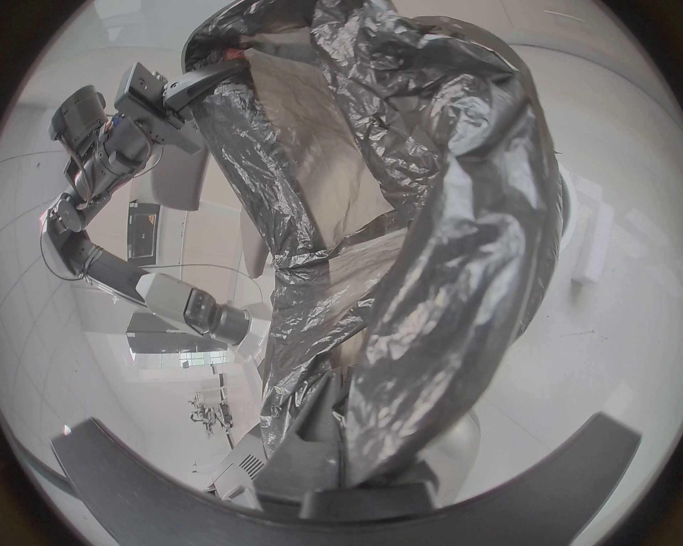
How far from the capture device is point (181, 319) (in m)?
0.27

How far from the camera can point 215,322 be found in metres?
0.33

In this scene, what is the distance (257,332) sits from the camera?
0.37m

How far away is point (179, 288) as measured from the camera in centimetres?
28.4

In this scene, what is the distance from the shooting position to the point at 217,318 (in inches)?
13.12

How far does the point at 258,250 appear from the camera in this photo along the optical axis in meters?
0.39

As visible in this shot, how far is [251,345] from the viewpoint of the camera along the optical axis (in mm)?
356

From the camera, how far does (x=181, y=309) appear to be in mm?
275

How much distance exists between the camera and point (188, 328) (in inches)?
11.39
